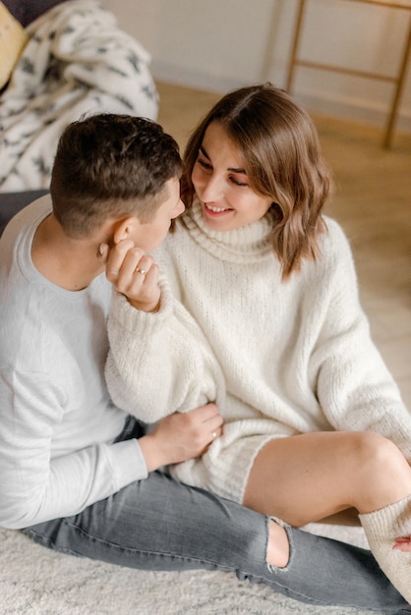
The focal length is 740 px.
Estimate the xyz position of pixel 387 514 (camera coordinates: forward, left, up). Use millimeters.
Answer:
(1259, -311, -352)

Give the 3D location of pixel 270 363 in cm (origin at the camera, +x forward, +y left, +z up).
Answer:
(145, -13, -11)

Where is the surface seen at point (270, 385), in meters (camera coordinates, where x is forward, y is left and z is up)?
(1.46, -0.13, -0.15)

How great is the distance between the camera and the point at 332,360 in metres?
1.40

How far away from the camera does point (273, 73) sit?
380cm

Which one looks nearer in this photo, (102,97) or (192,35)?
(102,97)

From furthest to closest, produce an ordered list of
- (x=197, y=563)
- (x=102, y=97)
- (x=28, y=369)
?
1. (x=102, y=97)
2. (x=197, y=563)
3. (x=28, y=369)

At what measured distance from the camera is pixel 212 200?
1263 mm

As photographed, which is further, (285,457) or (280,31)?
(280,31)

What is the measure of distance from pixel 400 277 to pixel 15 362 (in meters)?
1.69

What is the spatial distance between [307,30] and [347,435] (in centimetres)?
282

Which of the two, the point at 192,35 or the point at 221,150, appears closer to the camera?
the point at 221,150

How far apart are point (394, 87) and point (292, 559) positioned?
293 cm

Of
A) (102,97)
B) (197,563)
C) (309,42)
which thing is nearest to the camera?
(197,563)

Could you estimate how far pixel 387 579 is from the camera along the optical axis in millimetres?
1336

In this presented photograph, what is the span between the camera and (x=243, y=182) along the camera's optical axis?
1.25m

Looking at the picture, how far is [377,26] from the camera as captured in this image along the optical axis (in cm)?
353

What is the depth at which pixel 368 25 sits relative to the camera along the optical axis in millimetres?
3535

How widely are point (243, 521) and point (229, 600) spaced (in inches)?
7.7

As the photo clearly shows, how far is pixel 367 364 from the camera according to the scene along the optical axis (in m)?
1.42

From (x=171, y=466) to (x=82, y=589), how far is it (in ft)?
0.91

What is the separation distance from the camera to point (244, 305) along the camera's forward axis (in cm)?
141

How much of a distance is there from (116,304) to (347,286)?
479 millimetres
